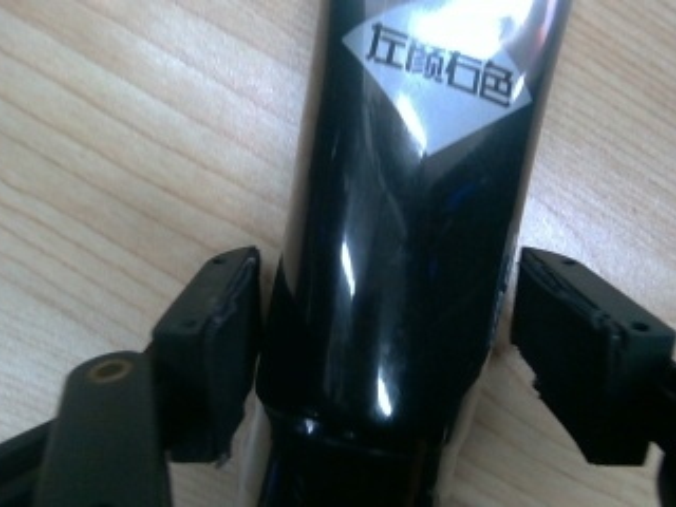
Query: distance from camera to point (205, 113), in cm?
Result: 10.9 centimetres
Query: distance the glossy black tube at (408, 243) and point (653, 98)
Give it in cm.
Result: 8.4 centimetres
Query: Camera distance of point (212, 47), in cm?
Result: 10.9 centimetres
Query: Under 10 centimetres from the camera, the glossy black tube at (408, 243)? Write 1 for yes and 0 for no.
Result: 1
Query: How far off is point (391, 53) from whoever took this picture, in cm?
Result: 7.2 centimetres
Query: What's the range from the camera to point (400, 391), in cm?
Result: 7.0 centimetres
